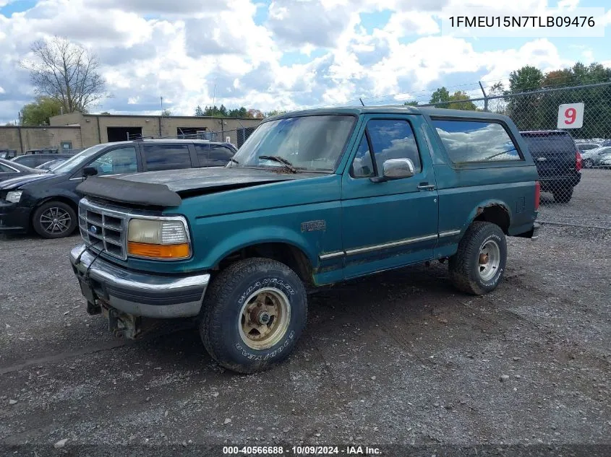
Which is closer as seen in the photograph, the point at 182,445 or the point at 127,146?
the point at 182,445

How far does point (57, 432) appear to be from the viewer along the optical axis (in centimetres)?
300

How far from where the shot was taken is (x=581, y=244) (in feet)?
26.0

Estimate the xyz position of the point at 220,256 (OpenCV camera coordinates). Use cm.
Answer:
(-59, 20, 338)

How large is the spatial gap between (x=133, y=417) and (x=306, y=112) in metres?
3.08

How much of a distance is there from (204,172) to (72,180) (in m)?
5.60

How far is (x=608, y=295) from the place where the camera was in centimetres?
535

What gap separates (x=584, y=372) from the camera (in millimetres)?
3656

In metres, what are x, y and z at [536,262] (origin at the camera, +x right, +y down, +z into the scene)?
(3.29, 0.48, 6.86)

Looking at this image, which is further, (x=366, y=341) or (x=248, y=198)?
(x=366, y=341)

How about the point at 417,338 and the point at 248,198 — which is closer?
the point at 248,198

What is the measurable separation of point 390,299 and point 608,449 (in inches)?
109

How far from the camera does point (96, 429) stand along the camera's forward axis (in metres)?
3.02

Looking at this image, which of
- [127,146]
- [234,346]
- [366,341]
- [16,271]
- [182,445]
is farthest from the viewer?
[127,146]

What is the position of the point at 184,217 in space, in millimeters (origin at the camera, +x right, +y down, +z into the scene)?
(-812, -73, 3232)

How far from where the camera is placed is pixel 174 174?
4.27m

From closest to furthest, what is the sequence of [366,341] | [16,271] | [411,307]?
[366,341] → [411,307] → [16,271]

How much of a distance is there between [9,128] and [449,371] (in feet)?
176

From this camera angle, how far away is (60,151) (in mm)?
29219

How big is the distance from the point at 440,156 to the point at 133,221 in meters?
3.05

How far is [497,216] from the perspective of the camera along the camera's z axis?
5.69 metres

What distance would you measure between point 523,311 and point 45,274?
597cm

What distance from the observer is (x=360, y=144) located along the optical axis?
4223mm
